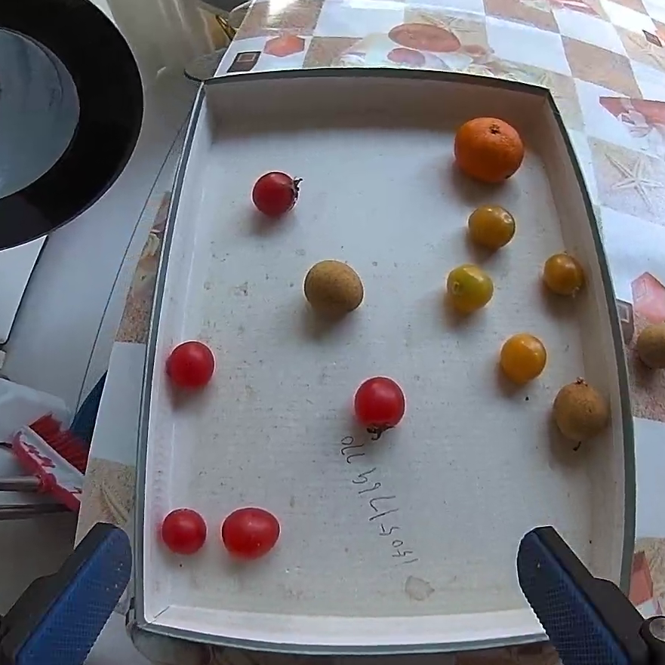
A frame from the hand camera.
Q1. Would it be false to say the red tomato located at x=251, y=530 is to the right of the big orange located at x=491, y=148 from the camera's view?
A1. yes

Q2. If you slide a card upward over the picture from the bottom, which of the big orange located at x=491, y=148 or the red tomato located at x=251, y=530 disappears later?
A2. the big orange

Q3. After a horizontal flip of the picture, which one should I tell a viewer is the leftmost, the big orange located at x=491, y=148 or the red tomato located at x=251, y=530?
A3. the big orange

